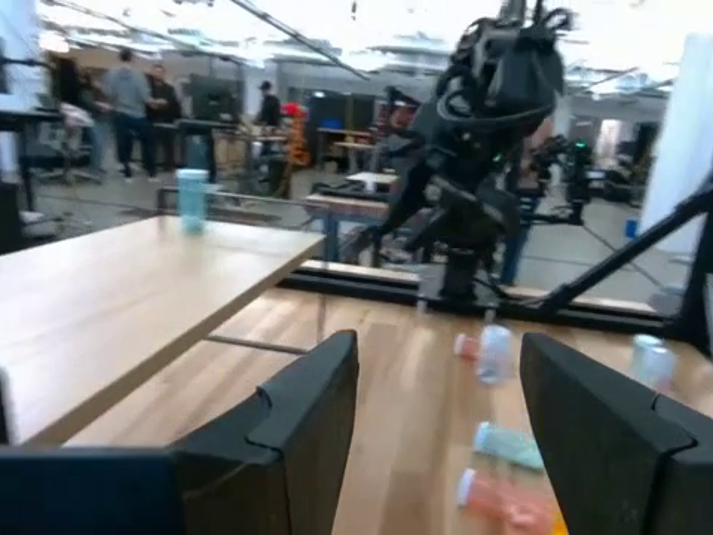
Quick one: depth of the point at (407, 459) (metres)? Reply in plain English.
The depth is 0.398 metres.

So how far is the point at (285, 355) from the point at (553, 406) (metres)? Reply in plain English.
Best guess: 0.500 metres.

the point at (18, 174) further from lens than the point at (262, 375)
yes

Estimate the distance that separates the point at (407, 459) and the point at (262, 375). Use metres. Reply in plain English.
It's about 0.194 metres.

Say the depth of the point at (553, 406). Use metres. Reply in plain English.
Its depth is about 0.086 metres.

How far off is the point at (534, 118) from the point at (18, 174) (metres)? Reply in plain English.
approx 4.207 metres

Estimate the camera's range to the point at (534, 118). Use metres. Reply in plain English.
It's about 0.475 metres away.

